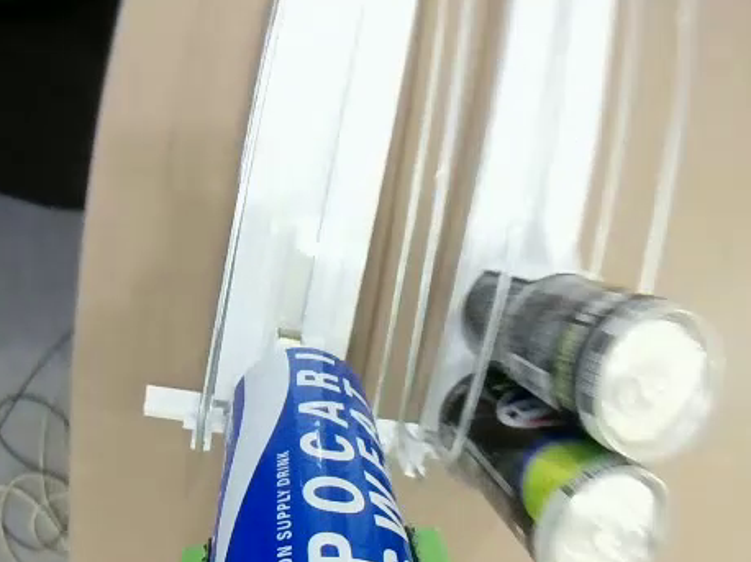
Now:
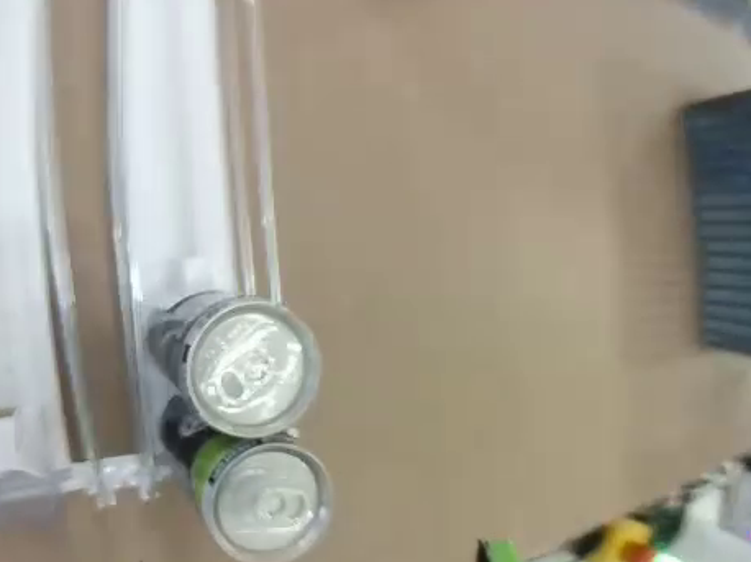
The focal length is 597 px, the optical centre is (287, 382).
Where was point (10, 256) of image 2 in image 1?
[342, 167]
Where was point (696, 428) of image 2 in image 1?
out of view
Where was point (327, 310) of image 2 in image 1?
hidden
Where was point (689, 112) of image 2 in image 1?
out of view
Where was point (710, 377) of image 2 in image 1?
out of view
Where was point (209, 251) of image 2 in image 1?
[546, 234]
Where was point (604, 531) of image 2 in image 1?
out of view
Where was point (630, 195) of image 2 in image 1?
out of view
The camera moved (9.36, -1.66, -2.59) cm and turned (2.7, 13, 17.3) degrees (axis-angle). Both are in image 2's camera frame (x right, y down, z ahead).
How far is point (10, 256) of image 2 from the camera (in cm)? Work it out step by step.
Match in image 1: (342, 167)
Lens distortion: too large to triangulate
Depth ≈ 32.3 cm
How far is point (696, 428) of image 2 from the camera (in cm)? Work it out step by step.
Match in image 1: out of view, so can't triangulate
Depth ≈ 58.2 cm
